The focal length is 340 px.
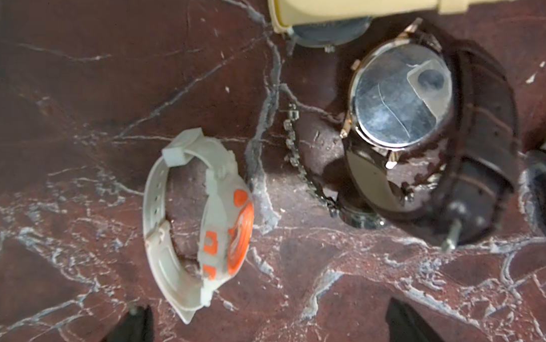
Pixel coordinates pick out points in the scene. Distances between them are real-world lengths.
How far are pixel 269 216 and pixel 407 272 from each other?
0.07 metres

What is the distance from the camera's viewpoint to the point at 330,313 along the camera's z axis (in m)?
0.17

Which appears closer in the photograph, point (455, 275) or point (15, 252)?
point (15, 252)

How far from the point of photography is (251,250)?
0.16 meters

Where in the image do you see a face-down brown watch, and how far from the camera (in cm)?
[414,120], 12.9 cm

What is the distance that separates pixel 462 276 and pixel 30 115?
203 millimetres

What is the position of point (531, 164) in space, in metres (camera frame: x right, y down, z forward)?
(0.115, -0.003, 0.151)

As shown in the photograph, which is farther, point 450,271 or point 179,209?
point 450,271

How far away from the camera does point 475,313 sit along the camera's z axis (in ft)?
0.60

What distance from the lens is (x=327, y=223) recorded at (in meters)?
0.15

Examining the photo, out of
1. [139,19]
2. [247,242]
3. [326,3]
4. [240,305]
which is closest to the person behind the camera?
[326,3]

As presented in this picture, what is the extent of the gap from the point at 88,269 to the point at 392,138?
0.14 metres

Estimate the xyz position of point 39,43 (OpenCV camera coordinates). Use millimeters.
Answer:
(-85, -43, 116)

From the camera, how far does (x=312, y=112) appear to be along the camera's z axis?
13.4cm

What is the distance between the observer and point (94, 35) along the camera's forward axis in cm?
11.7

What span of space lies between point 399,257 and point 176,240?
0.10 metres

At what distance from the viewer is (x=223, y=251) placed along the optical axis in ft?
0.39

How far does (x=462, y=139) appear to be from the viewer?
78mm

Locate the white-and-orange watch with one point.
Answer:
(205, 213)
